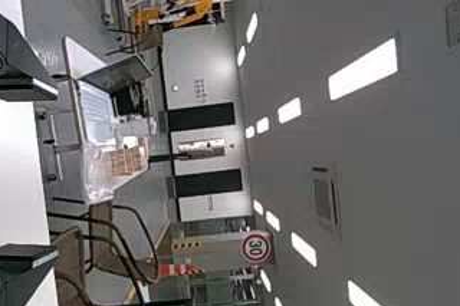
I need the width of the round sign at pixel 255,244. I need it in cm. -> 40 cm
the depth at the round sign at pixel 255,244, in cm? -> 486 cm
